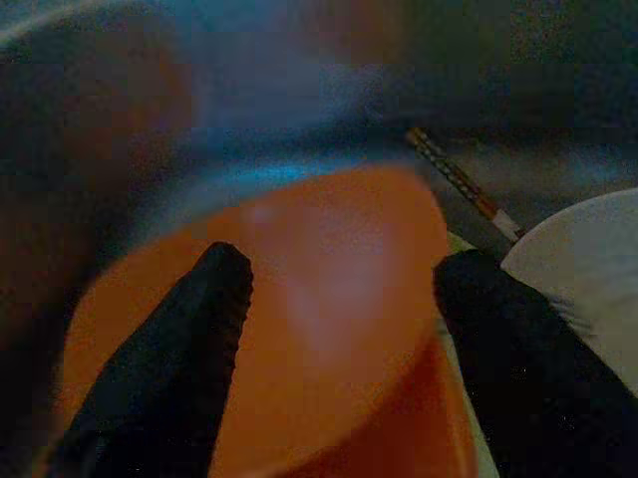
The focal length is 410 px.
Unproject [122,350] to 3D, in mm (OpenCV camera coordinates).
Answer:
(-32, 19, 66)

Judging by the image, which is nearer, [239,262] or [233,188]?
[239,262]

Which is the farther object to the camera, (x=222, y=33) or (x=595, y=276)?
(x=222, y=33)

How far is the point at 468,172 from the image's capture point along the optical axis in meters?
0.314

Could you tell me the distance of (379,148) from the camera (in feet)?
1.069

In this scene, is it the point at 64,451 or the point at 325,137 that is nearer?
the point at 64,451

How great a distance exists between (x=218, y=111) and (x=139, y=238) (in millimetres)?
125

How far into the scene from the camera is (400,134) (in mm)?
318

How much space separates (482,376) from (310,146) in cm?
28.0

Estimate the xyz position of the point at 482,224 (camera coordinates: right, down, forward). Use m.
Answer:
(0.121, -0.007, 0.289)

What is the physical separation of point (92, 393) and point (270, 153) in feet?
0.968

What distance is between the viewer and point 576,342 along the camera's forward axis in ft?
0.210

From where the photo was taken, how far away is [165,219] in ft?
1.132

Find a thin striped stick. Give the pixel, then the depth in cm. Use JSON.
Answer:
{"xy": [459, 178], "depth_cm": 31.1}

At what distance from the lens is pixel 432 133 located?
31.3 cm

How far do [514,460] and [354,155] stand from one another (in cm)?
28.7

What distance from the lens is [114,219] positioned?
31.1 centimetres

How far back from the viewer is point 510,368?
68 mm
